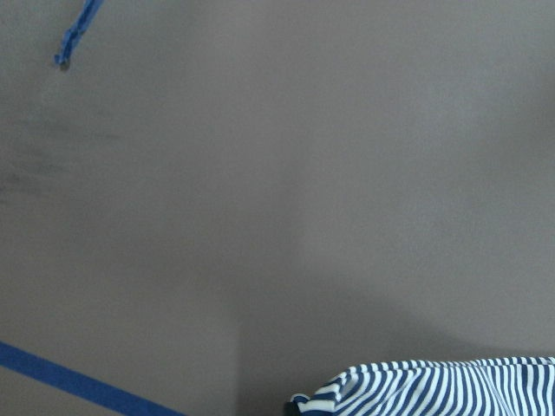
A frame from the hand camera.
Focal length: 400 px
Q1. Which lies at the greater depth: pixel (x=494, y=163) or pixel (x=525, y=387)?
A1. pixel (x=494, y=163)

Q2. the camera and pixel (x=283, y=387) more than 8 centimetres apart?
A2. yes

Q3. How distant is pixel (x=220, y=367) from pixel (x=525, y=387)? No need to be exact.
A3. 16 centimetres

Q4. Work out how far pixel (x=2, y=224) is from the camera's viewpoint. No need to be exact.
A4. 21 centimetres

Q5. Roughly how far is pixel (x=492, y=352) from pixel (x=494, y=163) in the actual scene? No need to be exact.
A5. 11 centimetres

Q6. closest to cam between pixel (x=224, y=52) and pixel (x=220, y=367)?
A6. pixel (x=220, y=367)

Q7. Pixel (x=2, y=224) and pixel (x=283, y=387): distance? No need to be exact.
A7. 17 centimetres

Q8. i need the depth for pixel (x=492, y=352)
No need to be exact.
A8. 23 centimetres

